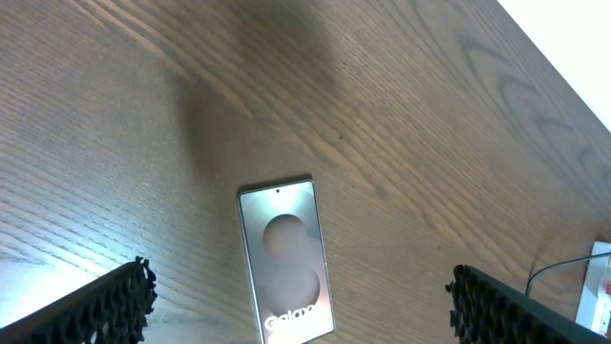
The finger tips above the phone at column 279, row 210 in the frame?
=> No
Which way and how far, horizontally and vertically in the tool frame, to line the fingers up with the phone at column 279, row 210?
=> 2.7 cm left / 9.2 cm down
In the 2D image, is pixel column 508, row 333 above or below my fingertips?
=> Below
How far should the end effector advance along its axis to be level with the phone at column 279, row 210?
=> About 18.2 cm
